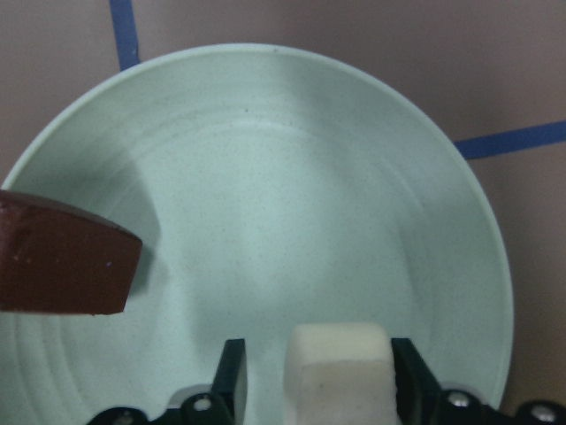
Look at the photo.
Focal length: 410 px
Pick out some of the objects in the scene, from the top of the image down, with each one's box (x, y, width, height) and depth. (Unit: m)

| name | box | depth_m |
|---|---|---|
| blue tape strip | [110, 0, 30, 71] | 0.187 |
| light green plate | [0, 45, 512, 380] | 0.175 |
| blue tape strip | [455, 121, 111, 38] | 0.186 |
| dark red block | [0, 190, 142, 124] | 0.126 |

